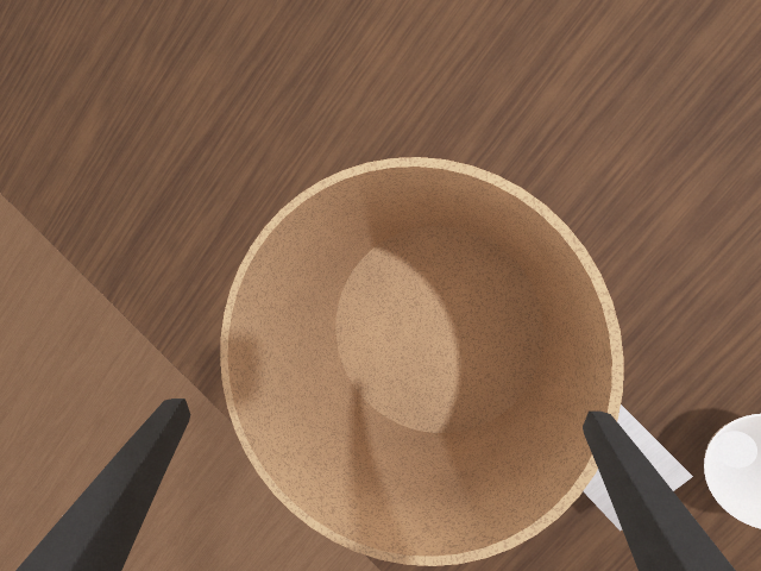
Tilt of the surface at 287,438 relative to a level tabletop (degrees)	90
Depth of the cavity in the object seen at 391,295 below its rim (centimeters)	16.6
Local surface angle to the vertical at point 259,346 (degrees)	1
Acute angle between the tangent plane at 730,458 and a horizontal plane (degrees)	1
